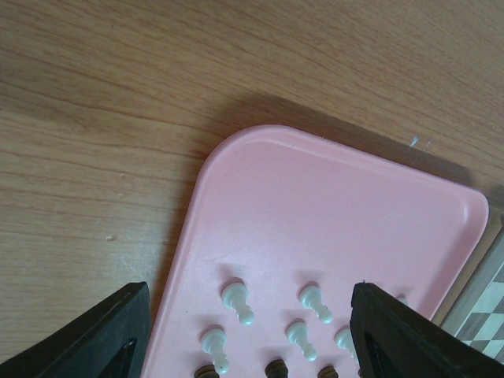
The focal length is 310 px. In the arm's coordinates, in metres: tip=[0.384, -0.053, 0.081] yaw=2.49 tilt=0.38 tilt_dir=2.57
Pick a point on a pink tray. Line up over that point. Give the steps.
Pink tray: pixel (293, 208)
Spot straight below the gripper: (202, 212)
Gap right in the image ≈ 0.050 m
Gap up in the image ≈ -0.007 m
Image right, in the arm's axes = (cos(yaw), sin(yaw)) = (cos(2.49), sin(2.49)) = (-0.795, 0.606)
Image up, in the arm's axes = (-sin(yaw), cos(yaw)) = (-0.606, -0.795)
Move = gap right × image right + gap up × image up = 0.050 × (-0.795, 0.606) + (-0.007) × (-0.606, -0.795) = (-0.036, 0.036) m
Goal = tip + move = (0.384, -0.053) + (-0.036, 0.036) = (0.348, -0.017) m
Length of the move = √((-0.036)² + 0.036²) = 0.051 m
Already lined up (within 0.02 m)? 0.051 ≥ 0.02, so no
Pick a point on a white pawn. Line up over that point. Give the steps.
White pawn: pixel (235, 294)
Spot straight below the gripper: (202, 212)
Gap right in the image ≈ 0.014 m
Gap up in the image ≈ -0.051 m
Image right, in the arm's axes = (cos(yaw), sin(yaw)) = (cos(2.49), sin(2.49)) = (-0.795, 0.606)
Image up, in the arm's axes = (-sin(yaw), cos(yaw)) = (-0.606, -0.795)
Move = gap right × image right + gap up × image up = 0.014 × (-0.795, 0.606) + (-0.051) × (-0.606, -0.795) = (0.020, 0.049) m
Goal = tip + move = (0.384, -0.053) + (0.020, 0.049) = (0.404, -0.004) m
Length of the move = √(0.020² + 0.049²) = 0.053 m
Already lined up (within 0.02 m)? 0.053 ≥ 0.02, so no
